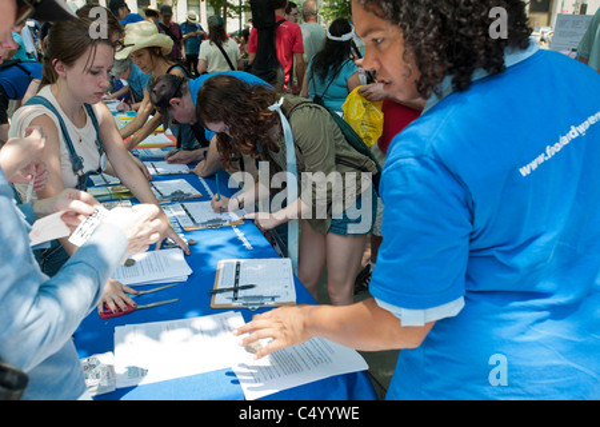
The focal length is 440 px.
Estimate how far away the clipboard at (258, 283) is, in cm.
170.1
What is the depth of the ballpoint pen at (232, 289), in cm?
163.2
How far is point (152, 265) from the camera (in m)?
1.80
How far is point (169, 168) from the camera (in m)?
3.37
